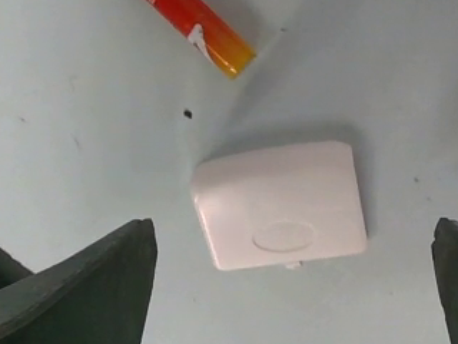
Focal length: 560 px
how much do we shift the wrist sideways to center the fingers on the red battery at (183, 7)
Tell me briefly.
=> Maybe 1.1 inches to the left.
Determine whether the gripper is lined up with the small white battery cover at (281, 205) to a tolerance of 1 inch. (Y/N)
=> Y.
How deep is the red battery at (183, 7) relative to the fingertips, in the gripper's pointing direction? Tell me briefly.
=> That'd be 1.8 inches.
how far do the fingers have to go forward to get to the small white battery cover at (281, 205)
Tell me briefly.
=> 0.8 inches or so.
